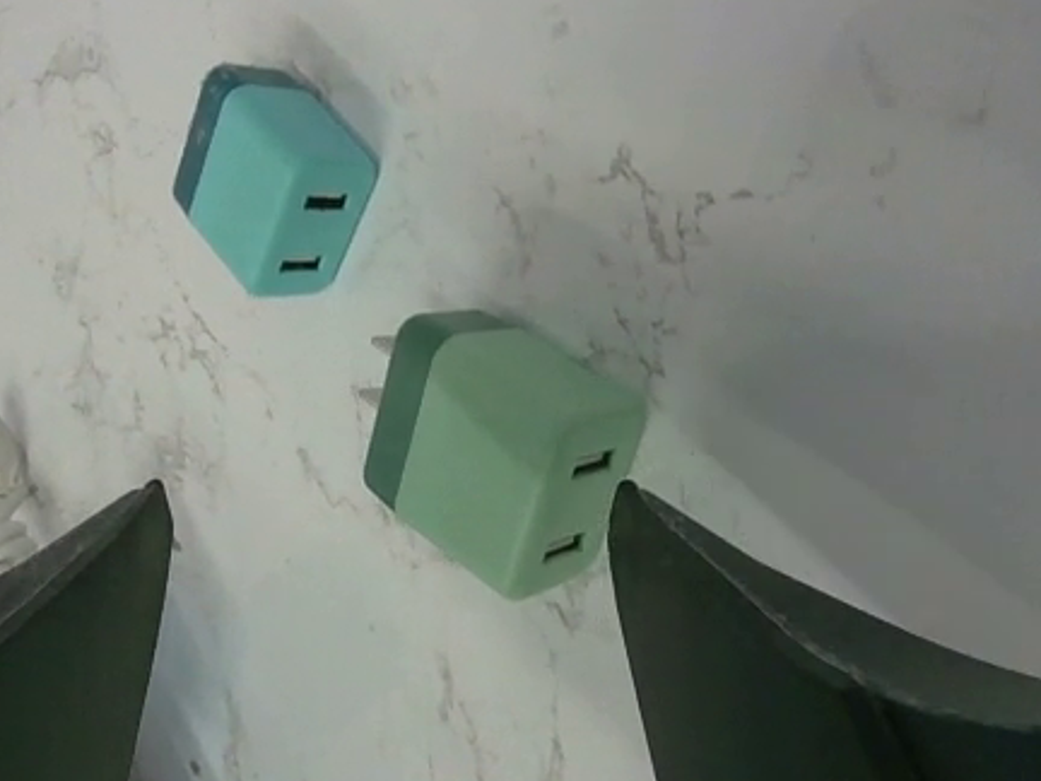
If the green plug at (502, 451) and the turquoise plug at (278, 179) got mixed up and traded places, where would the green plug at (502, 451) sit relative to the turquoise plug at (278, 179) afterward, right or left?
left

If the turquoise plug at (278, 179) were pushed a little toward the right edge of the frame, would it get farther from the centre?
no

